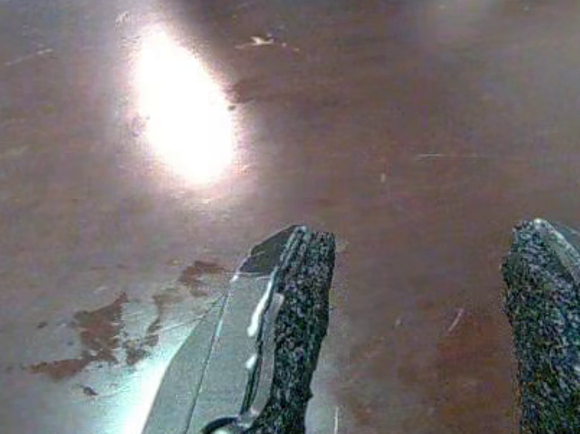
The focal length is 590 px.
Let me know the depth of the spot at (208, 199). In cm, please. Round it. The camera sees the spot at (208, 199) at a depth of 25 centimetres.
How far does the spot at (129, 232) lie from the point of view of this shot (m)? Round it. The z-distance from the camera to the spot at (129, 232) is 0.25 metres.
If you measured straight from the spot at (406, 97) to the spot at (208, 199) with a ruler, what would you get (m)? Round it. The direct distance between the spot at (406, 97) and the spot at (208, 199) works out to 0.11 metres.
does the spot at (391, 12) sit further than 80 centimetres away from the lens No
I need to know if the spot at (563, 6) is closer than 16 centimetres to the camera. No
